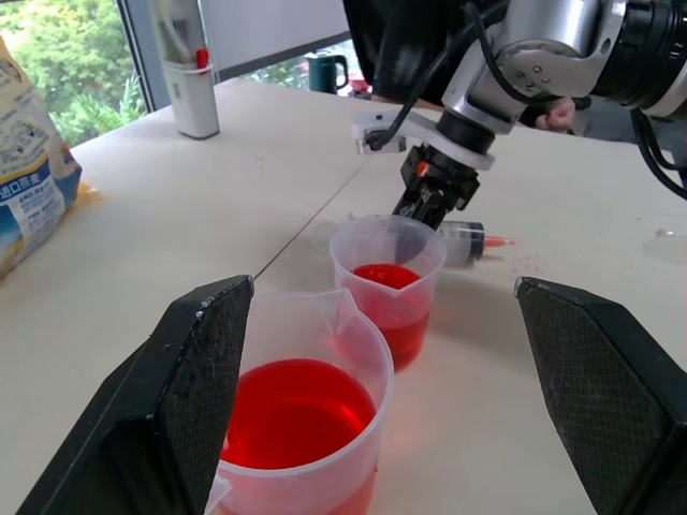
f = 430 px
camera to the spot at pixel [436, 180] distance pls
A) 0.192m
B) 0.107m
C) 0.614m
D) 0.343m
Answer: D) 0.343m
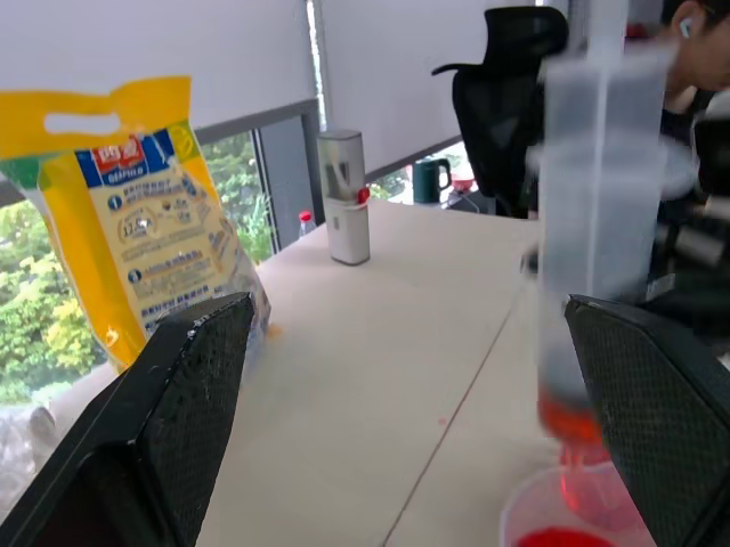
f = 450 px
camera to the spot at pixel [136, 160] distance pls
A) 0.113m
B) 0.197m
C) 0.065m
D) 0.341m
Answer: D) 0.341m
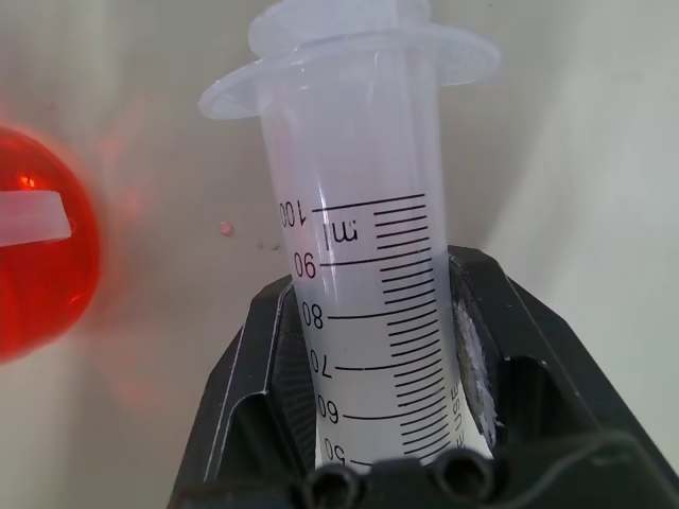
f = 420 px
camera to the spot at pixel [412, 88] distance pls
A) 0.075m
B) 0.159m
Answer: A) 0.075m
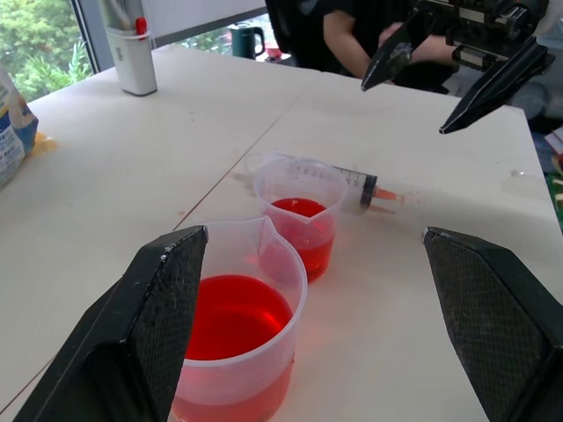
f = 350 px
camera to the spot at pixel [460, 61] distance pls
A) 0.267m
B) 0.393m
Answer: A) 0.267m
